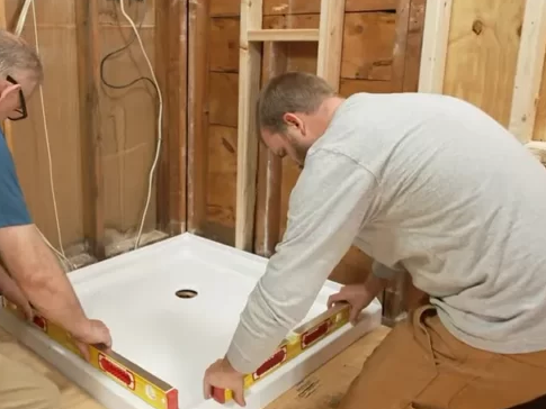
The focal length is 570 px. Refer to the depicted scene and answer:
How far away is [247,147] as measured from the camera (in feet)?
8.63

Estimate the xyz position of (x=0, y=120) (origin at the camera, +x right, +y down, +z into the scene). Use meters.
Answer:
(-0.78, -0.24, 1.53)

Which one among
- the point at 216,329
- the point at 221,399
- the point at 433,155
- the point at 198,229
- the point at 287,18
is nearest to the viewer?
the point at 433,155

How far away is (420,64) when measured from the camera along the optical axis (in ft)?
6.93

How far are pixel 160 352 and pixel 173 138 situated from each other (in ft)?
3.91

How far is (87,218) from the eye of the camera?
2626 mm

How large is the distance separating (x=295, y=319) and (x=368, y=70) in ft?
4.01

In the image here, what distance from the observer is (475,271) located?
1417 millimetres

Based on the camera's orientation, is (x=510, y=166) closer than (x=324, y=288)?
Yes

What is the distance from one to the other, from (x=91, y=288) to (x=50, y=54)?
101 centimetres

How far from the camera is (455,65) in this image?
83.2 inches

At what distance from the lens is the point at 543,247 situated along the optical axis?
1389mm

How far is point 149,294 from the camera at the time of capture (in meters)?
2.32

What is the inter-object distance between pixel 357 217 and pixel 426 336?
411 millimetres

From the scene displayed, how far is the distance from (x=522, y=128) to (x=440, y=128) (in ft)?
2.33

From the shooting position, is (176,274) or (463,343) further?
(176,274)

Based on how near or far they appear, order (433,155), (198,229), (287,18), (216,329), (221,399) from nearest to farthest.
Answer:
(433,155) → (221,399) → (216,329) → (287,18) → (198,229)

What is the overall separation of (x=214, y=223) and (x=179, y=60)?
856 millimetres

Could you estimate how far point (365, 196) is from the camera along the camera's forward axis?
1351 millimetres

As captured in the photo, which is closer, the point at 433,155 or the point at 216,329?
the point at 433,155

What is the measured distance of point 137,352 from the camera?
1.93 metres

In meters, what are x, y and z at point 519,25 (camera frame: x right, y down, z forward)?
(0.76, -0.57, 1.96)

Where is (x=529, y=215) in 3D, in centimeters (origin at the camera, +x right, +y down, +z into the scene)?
(55, 2, 139)
